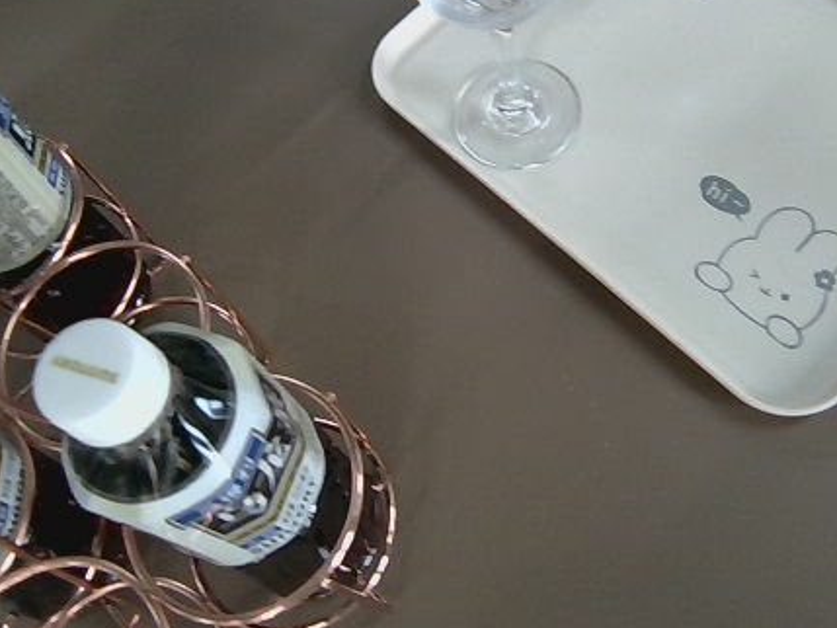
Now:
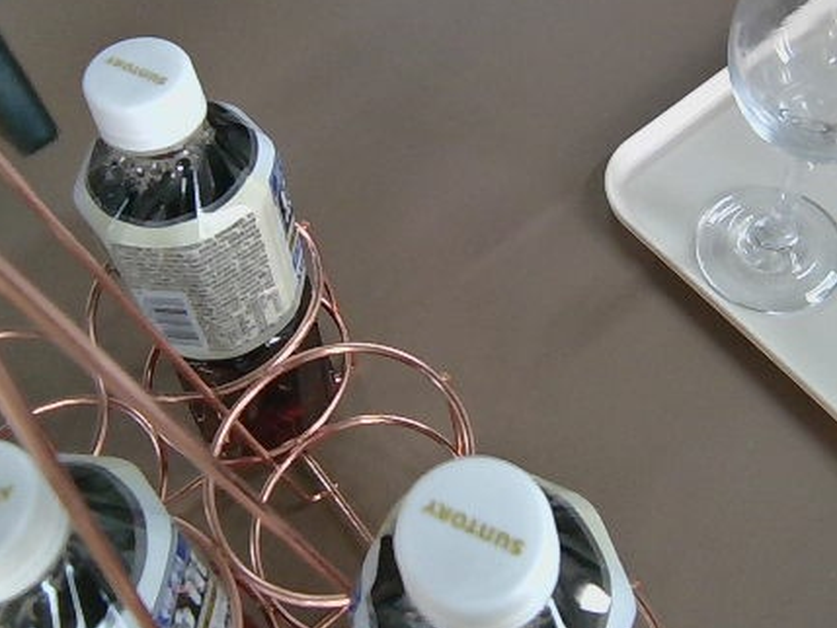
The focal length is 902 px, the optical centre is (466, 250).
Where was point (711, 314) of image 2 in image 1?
[468, 178]
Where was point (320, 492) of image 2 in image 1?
hidden
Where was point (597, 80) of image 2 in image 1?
out of view
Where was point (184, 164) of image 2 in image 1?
out of view
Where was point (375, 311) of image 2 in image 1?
[183, 214]
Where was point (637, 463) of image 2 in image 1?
[407, 312]
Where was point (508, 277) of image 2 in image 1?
[295, 169]
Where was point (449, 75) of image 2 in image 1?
out of view
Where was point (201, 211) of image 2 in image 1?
out of view
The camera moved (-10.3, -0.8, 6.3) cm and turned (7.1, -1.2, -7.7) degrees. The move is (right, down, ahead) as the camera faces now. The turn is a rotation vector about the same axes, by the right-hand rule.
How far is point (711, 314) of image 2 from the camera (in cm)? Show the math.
Same point in image 1: (468, 178)
Lens distortion: small
Corrected for the turn = (468, 178) rotated by (-7.1, 1.2, 7.7) degrees = (489, 292)
Parallax in x = 489 - 711 = -222 px
Pixels from centre = 489 - 466 = 23 px
Depth = (focal length * move right - pixels from centre * move ahead) / parallax = (902 * (-10.3) - 23 * 6.3) / (-222) = (-9290.6 - 144.9) / (-222) = -9435.5 / (-222) = 42.5 cm
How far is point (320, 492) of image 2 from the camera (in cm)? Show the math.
Same point in image 1: hidden, so can't triangulate
Depth by eye ≈ 40.1 cm
